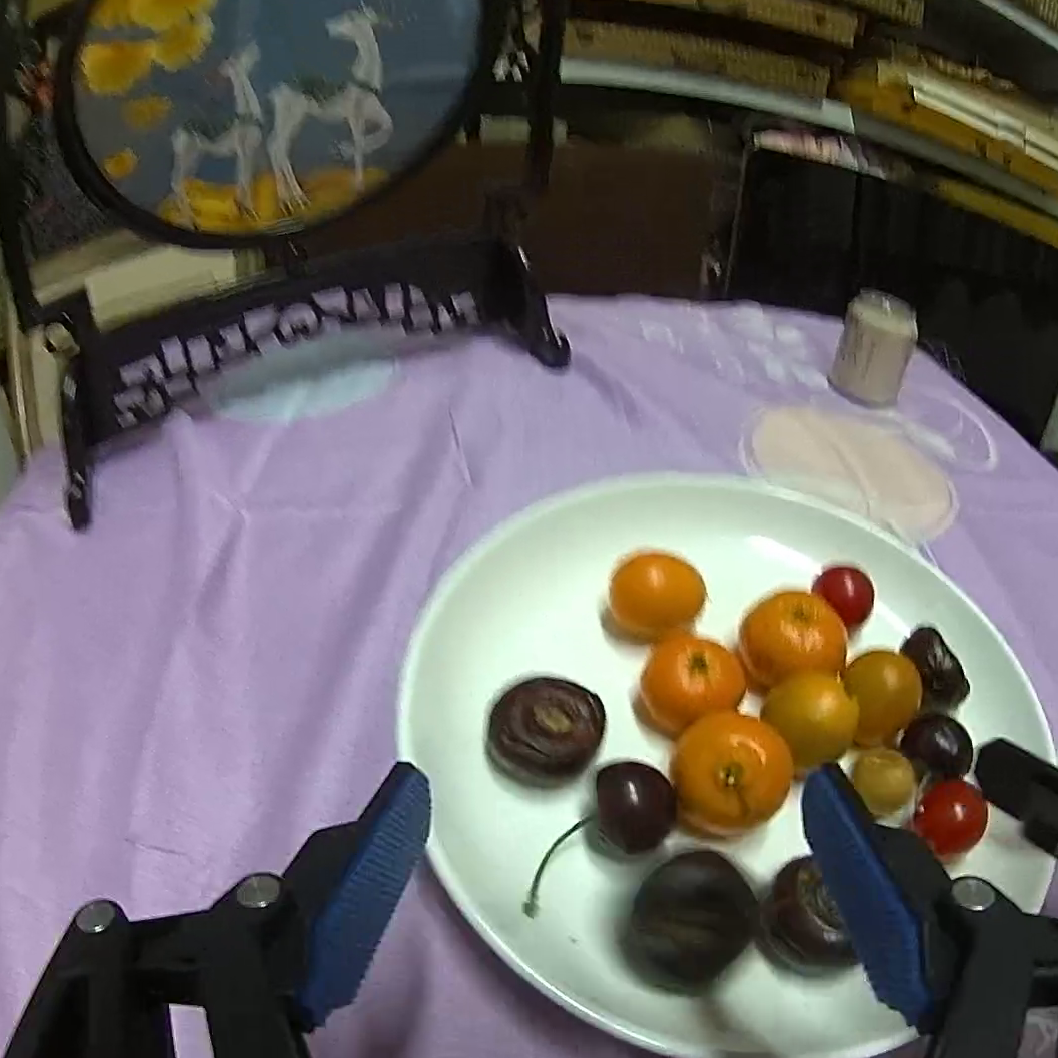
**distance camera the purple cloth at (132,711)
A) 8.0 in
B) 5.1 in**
A

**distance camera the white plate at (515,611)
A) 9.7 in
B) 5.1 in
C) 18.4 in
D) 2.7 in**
A

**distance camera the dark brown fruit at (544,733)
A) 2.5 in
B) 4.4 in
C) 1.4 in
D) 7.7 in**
D

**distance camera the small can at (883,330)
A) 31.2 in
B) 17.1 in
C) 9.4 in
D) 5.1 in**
B

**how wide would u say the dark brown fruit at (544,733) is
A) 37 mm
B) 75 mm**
A

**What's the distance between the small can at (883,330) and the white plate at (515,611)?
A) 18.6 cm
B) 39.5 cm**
B

